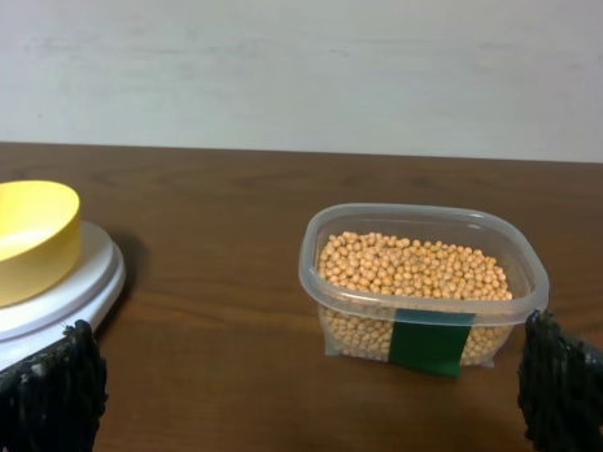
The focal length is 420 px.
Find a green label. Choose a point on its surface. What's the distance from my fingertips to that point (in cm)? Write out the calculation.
Where the fingertips would meet: at (302, 371), depth ≈ 9.5 cm
Green label: at (427, 343), depth ≈ 27.0 cm
Forward = object depth − fingertip depth = 27.0 − 9.5 = 17.5 cm
Right of the fingertips ≈ 8.0 cm
Down from the fingertips ≈ 4.7 cm
Total distance = √(forward² + right² + down²) = √(17.5² + 8.0² + 4.7²) = 19.8 cm
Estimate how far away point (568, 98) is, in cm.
53.6
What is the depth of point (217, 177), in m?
0.561
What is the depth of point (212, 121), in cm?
60.5
